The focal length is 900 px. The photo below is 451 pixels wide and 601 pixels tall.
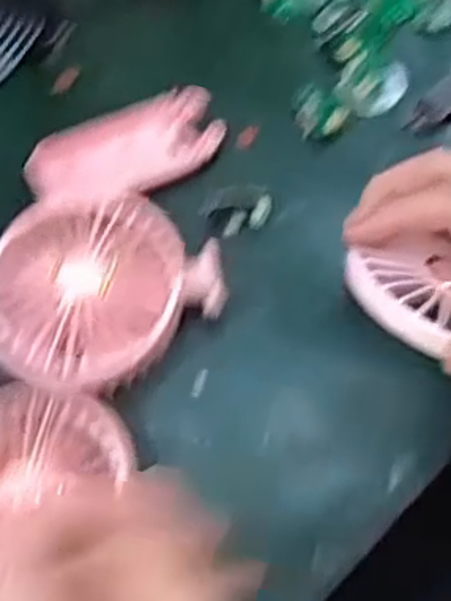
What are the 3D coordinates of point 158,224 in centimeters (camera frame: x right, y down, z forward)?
(-3.2, -3.6, 42.7)

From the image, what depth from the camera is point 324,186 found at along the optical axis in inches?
18.16

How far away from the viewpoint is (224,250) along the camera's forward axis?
455mm

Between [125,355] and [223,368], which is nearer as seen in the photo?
[125,355]

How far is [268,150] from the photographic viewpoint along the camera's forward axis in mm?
475

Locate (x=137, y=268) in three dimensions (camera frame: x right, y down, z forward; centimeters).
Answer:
(-4.0, -1.5, 41.8)

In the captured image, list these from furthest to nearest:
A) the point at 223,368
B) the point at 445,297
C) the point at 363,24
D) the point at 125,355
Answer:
the point at 363,24
the point at 223,368
the point at 125,355
the point at 445,297

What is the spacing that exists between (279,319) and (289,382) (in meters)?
0.03

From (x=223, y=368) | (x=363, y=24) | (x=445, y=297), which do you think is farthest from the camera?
(x=363, y=24)

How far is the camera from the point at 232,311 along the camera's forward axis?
0.45 meters

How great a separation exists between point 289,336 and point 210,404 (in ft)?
0.16

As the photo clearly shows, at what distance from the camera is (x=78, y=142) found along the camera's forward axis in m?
0.47

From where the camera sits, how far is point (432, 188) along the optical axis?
0.36 m

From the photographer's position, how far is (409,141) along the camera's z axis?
465 millimetres

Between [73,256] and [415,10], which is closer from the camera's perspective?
[73,256]

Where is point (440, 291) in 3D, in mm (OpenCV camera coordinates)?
(87, -4, 360)

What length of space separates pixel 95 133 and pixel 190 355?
0.429ft

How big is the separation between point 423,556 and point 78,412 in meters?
0.24

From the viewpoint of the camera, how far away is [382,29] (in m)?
0.49

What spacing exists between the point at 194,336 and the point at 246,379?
3.3 centimetres

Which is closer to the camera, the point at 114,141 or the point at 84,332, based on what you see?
the point at 84,332

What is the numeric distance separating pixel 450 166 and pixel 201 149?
14.7cm

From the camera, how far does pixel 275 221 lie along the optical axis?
1.499ft
